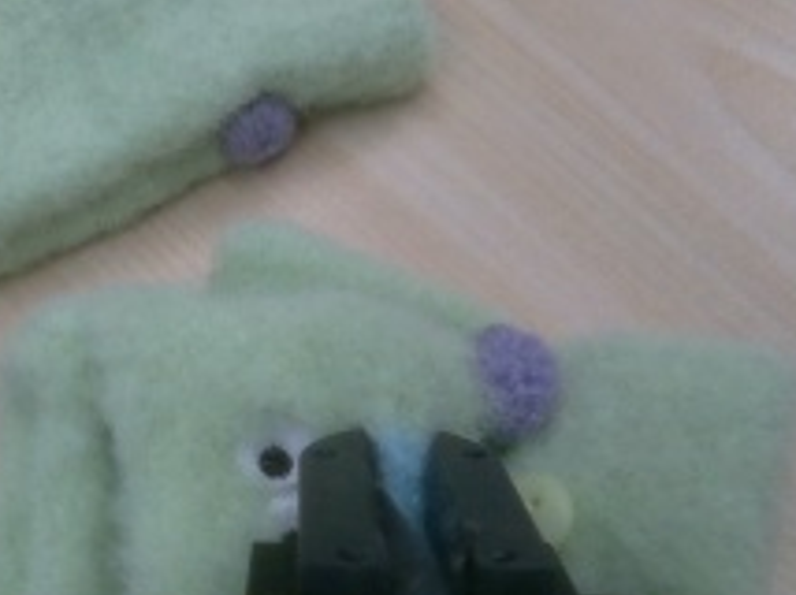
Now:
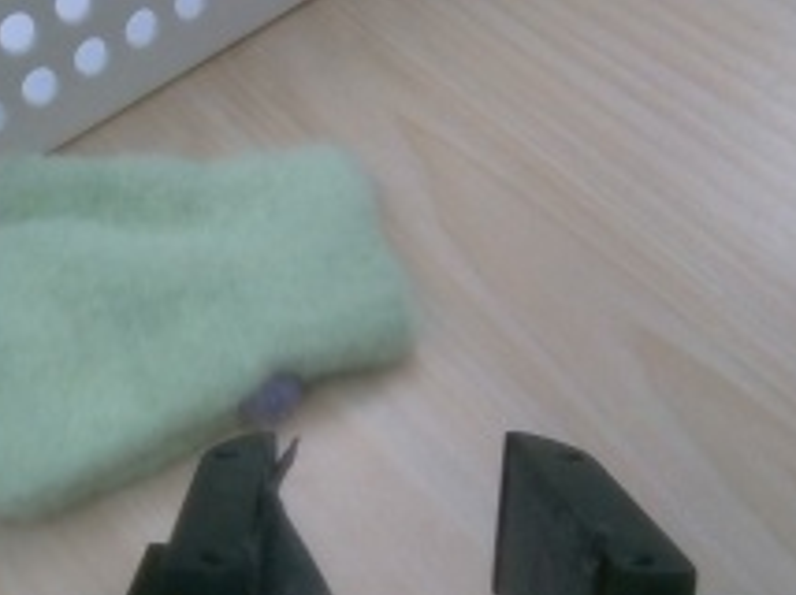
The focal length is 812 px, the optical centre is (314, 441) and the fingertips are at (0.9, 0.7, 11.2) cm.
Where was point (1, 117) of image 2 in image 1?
out of view
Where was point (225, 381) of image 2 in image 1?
[199, 90]
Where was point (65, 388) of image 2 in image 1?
[9, 111]
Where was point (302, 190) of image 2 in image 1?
out of view
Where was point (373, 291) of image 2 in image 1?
[379, 4]
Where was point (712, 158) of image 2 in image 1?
out of view
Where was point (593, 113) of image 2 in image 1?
out of view
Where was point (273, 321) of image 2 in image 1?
[257, 25]
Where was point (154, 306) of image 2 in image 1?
[113, 15]
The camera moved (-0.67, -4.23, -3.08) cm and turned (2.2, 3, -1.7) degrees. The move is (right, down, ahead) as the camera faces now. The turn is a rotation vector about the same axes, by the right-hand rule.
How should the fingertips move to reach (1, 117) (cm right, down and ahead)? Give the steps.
Match in image 1: out of view, so can't triangulate
Depth ≈ 19.6 cm
Right of the camera = (x − centre x) × depth ÷ focal length = (1 − 314) × 19.6 ÷ 812 = -7.6 cm
Down from the camera = (y − centre y) × depth ÷ focal length = (117 − 441) × 19.6 ÷ 812 = -7.8 cm
From the fingertips = (right, down, depth) − fingertips = (-7.6, -7.8, 19.6) − (0.9, 0.7, 11.2) = (-8.5, -8.5, 8.4) cm
Would the fingertips close on that exact spot? no
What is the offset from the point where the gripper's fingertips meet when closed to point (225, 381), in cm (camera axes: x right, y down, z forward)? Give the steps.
Match in image 1: (199, 90)
Lens distortion: small
Corrected for the turn = (199, 90) rotated by (-2.2, -3, 1.7) degrees = (167, 120)
Parallax in y = 120 − 381 = -261 px
Pixels from centre = 120 − 441 = -321 px
Depth = (focal length × move down − pixels from centre × move ahead) ÷ parallax = (812 × (-4.23) − (-321) × (-3.08)) ÷ (-261) = (-3434.76 − 988.68) ÷ (-261) = -4423.44 ÷ (-261) = 16.9 cm
Right of the camera = (x − centre x) × depth ÷ focal length = (225 − 314) × 16.9 ÷ 812 = -1.9 cm
Down from the camera = (y − centre y) × depth ÷ focal length = (381 − 441) × 16.9 ÷ 812 = -1.2 cm
From the fingertips = (right, down, depth) − fingertips = (-1.9, -1.2, 16.9) − (0.9, 0.7, 11.2) = (-2.8, -1.9, 5.7) cm
Would the fingertips close on that exact spot? no
